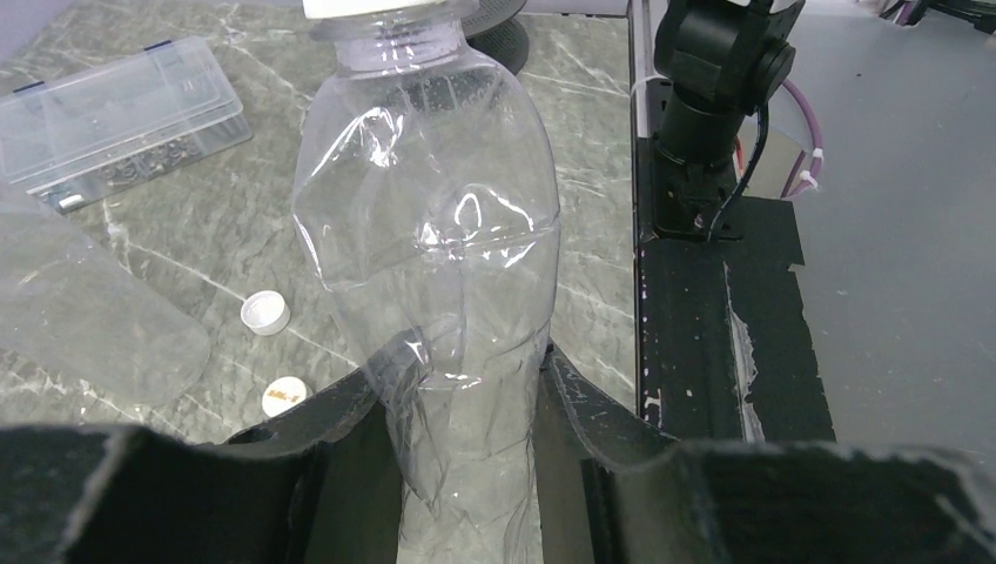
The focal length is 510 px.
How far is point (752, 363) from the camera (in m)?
0.337
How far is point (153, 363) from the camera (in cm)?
31.1
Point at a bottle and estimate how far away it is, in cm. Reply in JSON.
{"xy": [88, 323], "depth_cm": 26.5}
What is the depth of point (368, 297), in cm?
9.6
